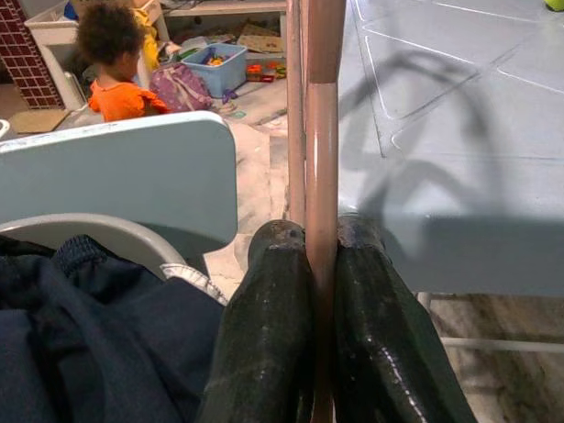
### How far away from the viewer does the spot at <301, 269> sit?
Roughly 71 mm

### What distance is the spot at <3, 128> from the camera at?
Roughly 872 mm

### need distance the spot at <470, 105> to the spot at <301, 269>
Roughly 153 mm

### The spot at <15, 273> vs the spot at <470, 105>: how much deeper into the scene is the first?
Roughly 97 mm

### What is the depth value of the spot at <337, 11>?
Roughly 66 mm

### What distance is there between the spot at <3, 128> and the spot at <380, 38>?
Roughly 947 mm

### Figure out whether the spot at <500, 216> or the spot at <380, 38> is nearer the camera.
The spot at <500, 216>

